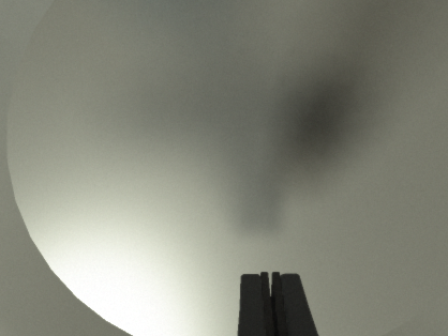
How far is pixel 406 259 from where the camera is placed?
0.15 metres

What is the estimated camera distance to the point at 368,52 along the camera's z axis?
4.86 inches

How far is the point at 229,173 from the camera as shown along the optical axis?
0.14 m

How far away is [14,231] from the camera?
14.3 centimetres

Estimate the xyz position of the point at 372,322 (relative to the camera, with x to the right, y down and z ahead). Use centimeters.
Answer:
(4.7, 4.9, 16.2)

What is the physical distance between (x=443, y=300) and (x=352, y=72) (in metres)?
0.08

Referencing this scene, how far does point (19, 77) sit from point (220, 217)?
62 millimetres

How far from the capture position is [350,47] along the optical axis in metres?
0.12

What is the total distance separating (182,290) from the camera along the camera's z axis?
0.508ft

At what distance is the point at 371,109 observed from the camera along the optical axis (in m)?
0.13

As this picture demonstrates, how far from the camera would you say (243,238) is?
0.15 m

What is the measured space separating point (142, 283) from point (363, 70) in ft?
0.28

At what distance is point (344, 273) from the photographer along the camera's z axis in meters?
0.15

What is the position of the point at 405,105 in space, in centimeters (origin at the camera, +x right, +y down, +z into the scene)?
(4.5, -1.6, 13.0)

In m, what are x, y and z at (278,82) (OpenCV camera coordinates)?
(0.013, -0.021, 0.126)

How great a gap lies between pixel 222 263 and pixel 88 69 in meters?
0.07
